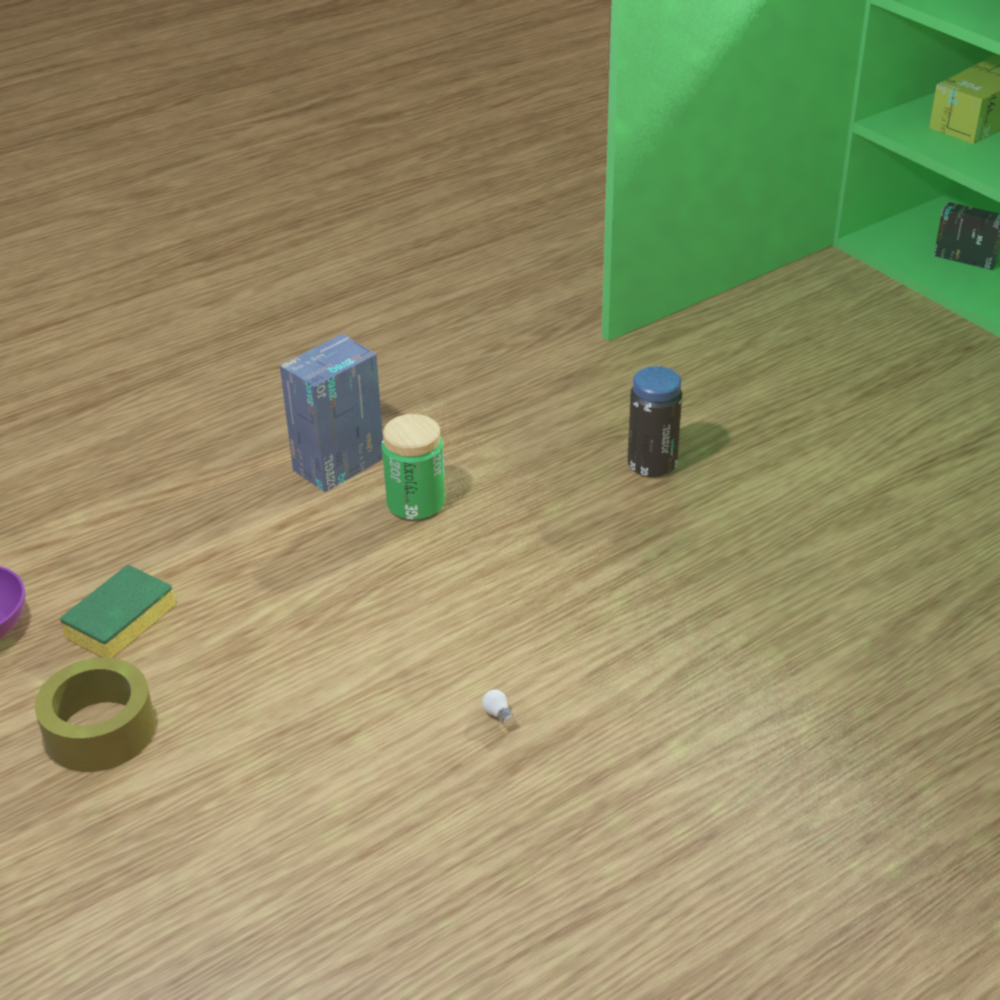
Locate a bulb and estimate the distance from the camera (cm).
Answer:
[498,706], 151.2 cm

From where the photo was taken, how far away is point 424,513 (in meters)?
1.762

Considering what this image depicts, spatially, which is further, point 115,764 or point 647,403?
point 647,403

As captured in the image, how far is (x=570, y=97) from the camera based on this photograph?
2672 millimetres

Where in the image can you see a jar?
[654,421]

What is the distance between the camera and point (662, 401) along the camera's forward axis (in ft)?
5.761

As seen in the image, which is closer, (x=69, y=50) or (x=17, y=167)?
(x=17, y=167)

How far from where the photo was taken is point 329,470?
5.908ft

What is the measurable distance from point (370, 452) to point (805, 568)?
0.531 metres

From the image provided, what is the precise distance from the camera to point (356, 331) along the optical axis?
2090 mm

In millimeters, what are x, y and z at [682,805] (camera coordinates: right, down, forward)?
(171, 286, 1436)

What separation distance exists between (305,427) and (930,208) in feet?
3.554

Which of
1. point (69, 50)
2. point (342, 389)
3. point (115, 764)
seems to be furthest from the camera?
point (69, 50)

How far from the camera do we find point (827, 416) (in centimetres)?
191.9

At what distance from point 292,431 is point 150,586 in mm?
269

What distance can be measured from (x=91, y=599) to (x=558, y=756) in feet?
1.743

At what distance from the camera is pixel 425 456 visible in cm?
171.7

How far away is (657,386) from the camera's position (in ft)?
5.762

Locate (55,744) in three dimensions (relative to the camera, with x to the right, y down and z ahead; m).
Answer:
(-0.426, 0.234, 1.467)
